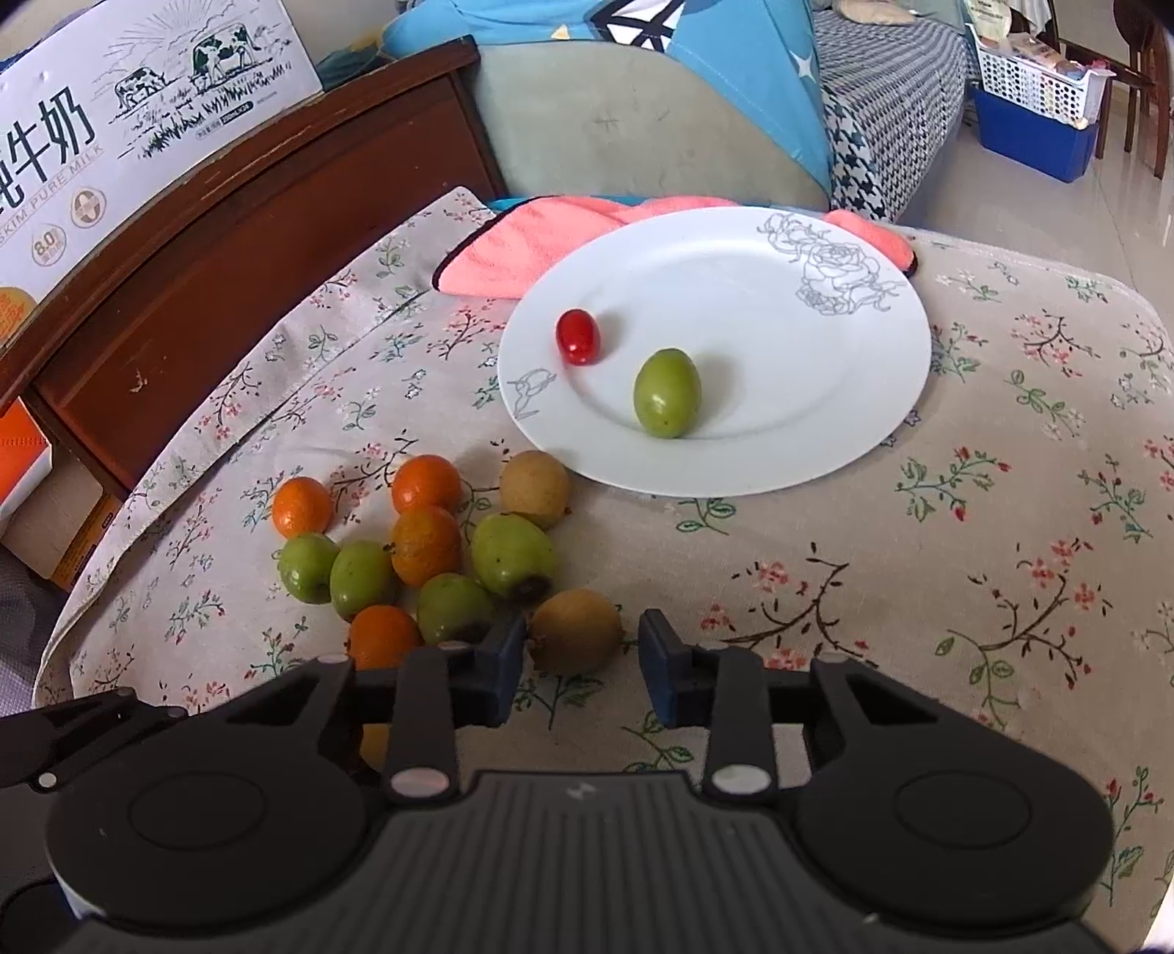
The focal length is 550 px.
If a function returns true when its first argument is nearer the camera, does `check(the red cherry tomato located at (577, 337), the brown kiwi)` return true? No
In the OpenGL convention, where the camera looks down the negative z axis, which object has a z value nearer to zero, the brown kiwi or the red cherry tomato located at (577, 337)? The brown kiwi
